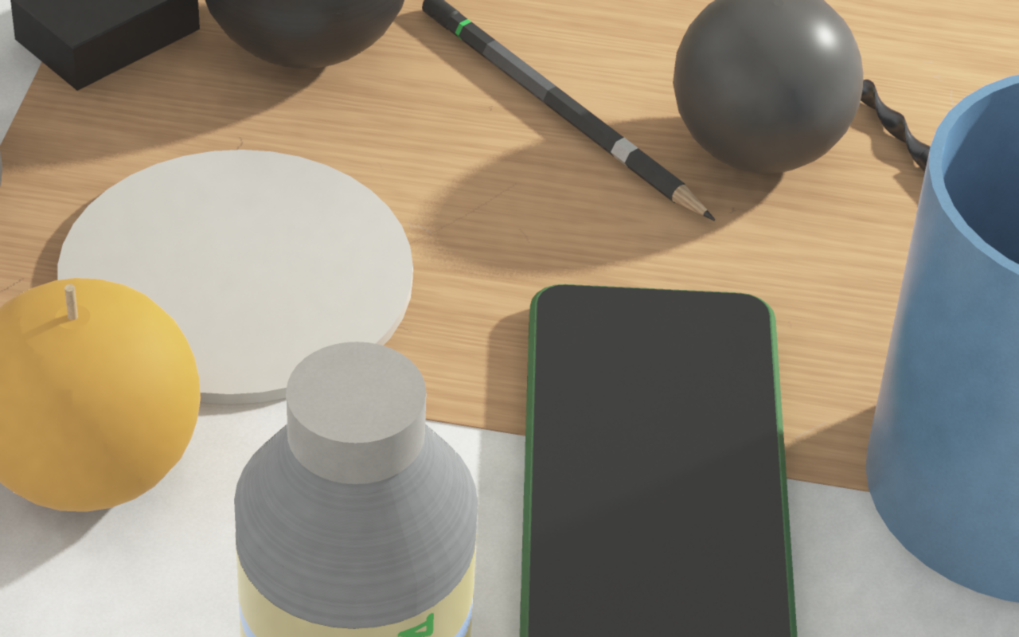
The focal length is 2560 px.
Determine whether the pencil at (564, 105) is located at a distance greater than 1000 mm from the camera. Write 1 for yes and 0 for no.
0
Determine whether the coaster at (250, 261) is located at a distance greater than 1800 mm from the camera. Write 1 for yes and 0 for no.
0
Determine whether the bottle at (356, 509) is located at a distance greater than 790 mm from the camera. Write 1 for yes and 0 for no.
0
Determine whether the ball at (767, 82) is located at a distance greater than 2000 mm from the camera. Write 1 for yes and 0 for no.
0
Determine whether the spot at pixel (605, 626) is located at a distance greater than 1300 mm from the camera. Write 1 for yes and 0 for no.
0
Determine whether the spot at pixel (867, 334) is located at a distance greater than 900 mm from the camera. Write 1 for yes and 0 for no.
0
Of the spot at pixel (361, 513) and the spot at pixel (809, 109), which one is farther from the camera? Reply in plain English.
The spot at pixel (809, 109) is more distant.
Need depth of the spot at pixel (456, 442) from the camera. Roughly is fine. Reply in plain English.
697 mm or so.
